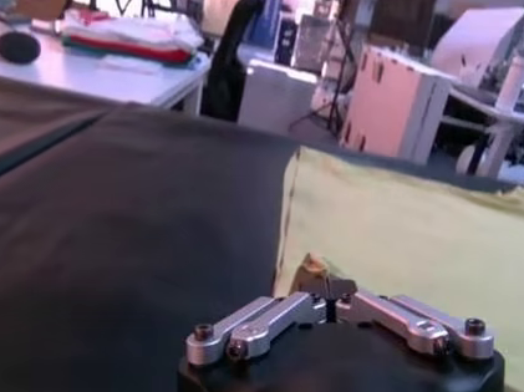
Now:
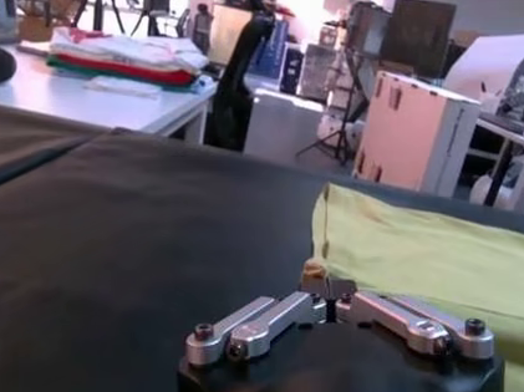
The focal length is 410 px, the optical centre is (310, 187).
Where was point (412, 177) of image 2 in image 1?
[391, 146]
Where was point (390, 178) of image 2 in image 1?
[372, 147]
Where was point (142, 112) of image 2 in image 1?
[147, 87]
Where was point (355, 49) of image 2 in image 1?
[346, 21]
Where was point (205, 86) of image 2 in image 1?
[201, 63]
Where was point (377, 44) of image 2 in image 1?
[368, 16]
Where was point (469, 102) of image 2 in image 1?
[441, 77]
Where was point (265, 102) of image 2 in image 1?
[259, 74]
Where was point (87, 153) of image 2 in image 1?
[109, 124]
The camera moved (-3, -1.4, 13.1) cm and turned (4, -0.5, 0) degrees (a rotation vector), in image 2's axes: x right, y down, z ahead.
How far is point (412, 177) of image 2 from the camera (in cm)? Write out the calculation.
Same point in image 1: (391, 146)
Lens distortion: small
Without the rotation = (391, 146) rotated by (-4, 0.5, 0) degrees = (394, 175)
Parallax in x = 394 − 412 = -18 px
Pixels from centre = 394 − 310 = 84 px
Depth = (focal length × move right − pixels from centre × move ahead) / parallax = (410 × (-3) − 84 × 13.1) / (-18) = (-1230 − 1100.4) / (-18) = -2330.4 / (-18) = 129.5 cm
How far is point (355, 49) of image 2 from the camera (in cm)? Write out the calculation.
Same point in image 1: (346, 21)
Lens distortion: small
Without the rotation = (346, 21) rotated by (-4, 0.5, 0) degrees = (349, 53)
Parallax in x = 349 − 355 = -6 px, too small to triangulate
Depth ≈ 310.9 cm
